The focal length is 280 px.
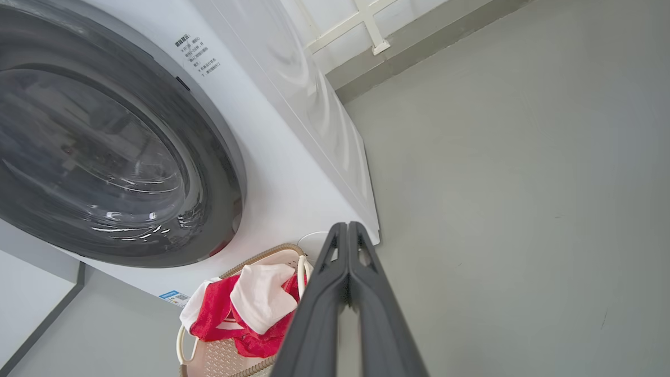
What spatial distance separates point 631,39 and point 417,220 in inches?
25.08

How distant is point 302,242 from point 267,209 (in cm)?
11.4

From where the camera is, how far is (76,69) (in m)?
0.31

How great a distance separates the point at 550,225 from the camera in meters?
0.43

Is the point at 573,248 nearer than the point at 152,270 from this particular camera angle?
Yes

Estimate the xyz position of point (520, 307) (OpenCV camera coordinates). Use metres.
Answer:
(0.263, 0.170, 0.384)

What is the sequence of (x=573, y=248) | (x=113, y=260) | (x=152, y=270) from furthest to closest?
1. (x=152, y=270)
2. (x=113, y=260)
3. (x=573, y=248)

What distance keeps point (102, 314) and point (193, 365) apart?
0.96 m

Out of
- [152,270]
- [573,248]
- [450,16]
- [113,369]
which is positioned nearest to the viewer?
[573,248]

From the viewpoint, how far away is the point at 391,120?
2.953 feet

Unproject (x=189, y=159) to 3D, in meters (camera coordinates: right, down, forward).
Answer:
(-0.211, -0.041, 0.398)

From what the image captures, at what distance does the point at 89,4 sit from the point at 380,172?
0.63 m

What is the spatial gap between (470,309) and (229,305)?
441 mm

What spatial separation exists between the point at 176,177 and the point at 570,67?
88.7 cm

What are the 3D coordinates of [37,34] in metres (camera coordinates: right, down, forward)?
(-0.314, -0.163, 0.272)

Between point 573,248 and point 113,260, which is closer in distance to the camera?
point 573,248

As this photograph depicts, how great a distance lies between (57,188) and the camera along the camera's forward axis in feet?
1.57

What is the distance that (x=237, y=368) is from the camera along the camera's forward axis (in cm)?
54.9

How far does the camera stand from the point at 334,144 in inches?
21.96

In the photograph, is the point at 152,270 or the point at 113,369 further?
the point at 113,369

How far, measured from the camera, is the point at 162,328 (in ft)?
2.79

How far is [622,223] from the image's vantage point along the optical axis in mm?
379

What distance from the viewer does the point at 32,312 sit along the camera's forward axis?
1.26 meters
